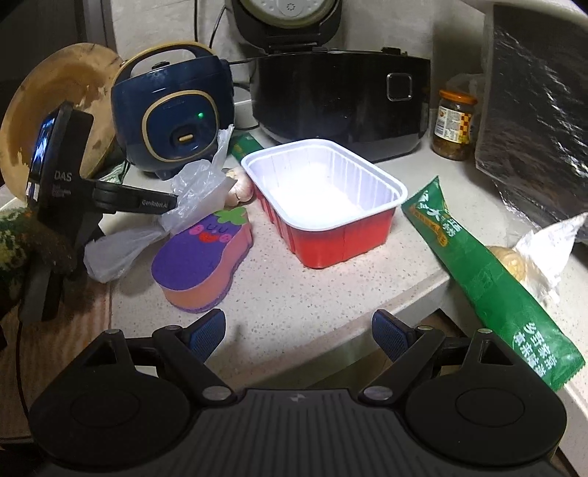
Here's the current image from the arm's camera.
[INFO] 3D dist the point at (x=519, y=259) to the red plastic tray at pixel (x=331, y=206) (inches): 8.1
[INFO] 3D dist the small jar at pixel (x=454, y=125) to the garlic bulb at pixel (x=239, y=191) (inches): 13.8
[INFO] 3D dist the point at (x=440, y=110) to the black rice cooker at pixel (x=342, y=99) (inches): 7.5
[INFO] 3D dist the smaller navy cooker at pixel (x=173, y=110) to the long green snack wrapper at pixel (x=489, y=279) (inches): 16.2
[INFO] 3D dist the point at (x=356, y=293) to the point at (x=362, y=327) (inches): 1.2
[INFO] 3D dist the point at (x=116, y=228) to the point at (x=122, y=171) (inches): 8.8
